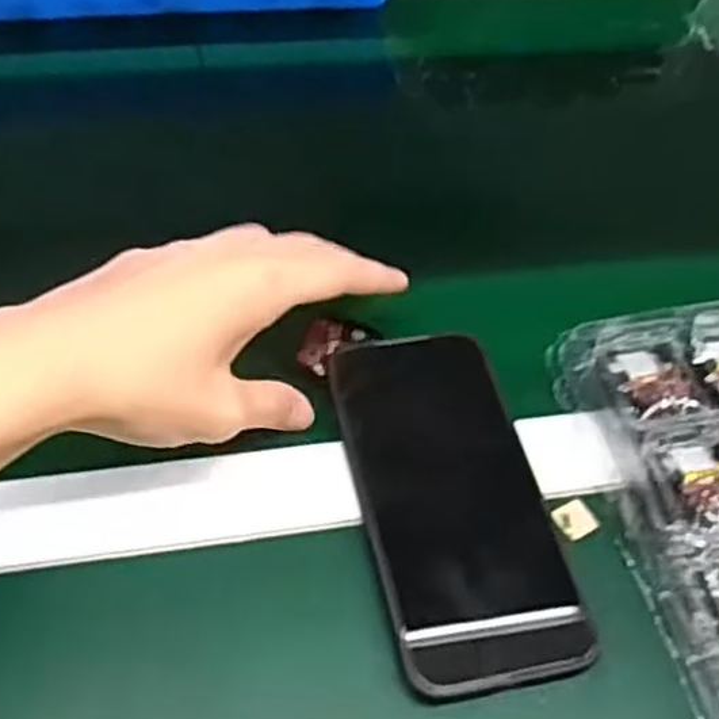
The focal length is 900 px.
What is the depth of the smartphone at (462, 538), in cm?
38.9
